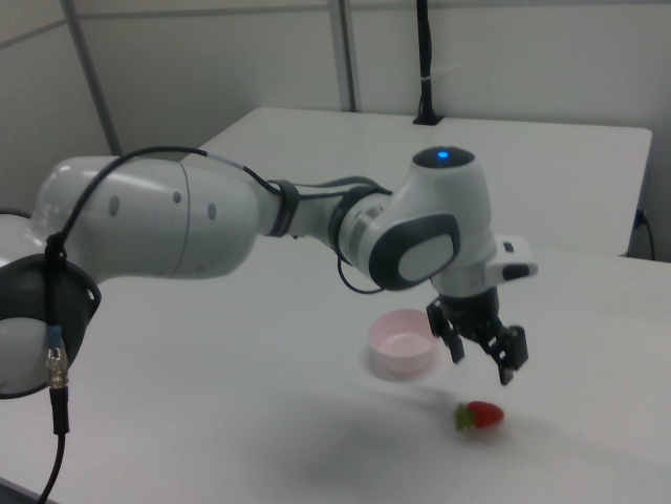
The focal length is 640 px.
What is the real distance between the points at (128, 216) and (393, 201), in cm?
29.1
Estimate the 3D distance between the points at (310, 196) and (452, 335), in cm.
29.2
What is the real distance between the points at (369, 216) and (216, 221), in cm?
20.1
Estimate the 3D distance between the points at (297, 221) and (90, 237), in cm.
27.3
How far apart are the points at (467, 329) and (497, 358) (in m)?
0.054
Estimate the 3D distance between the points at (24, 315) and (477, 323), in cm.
53.2
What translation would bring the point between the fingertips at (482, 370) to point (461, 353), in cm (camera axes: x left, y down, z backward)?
2.5, -2.0, -2.4
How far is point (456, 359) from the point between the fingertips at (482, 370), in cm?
4.0
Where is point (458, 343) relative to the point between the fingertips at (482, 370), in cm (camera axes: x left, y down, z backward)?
3.2, -3.6, -1.1
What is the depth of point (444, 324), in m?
0.918
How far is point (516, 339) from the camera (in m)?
0.803
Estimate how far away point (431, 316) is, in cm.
89.4
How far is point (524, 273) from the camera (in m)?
0.767
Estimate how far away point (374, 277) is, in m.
0.697
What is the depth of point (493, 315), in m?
0.809
